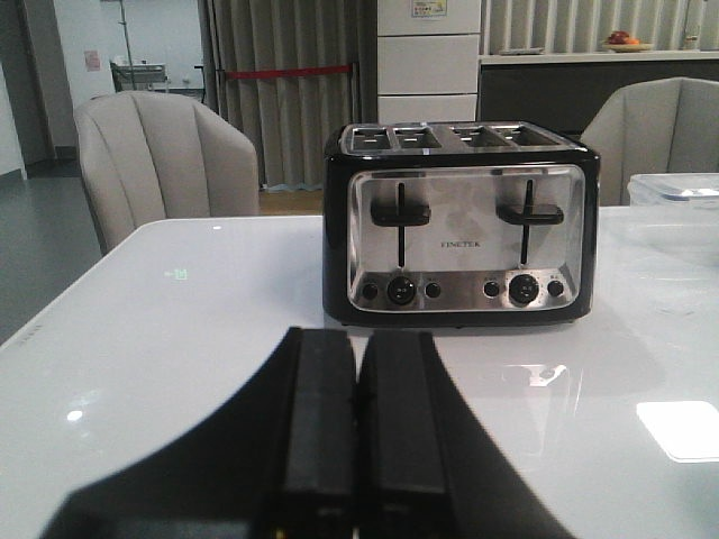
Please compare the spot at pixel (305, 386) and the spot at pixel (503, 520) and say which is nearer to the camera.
The spot at pixel (503, 520) is the nearer one.
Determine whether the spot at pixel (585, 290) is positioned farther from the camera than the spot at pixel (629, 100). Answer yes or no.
no
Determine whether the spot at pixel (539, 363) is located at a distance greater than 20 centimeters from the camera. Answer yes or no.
yes
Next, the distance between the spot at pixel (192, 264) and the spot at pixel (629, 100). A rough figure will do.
The distance is about 151 centimeters.
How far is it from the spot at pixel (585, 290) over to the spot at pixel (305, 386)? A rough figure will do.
I get 48 centimeters.
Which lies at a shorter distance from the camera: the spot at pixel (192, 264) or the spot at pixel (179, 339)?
I'd say the spot at pixel (179, 339).
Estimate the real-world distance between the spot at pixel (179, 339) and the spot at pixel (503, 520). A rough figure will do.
About 51 centimeters apart.
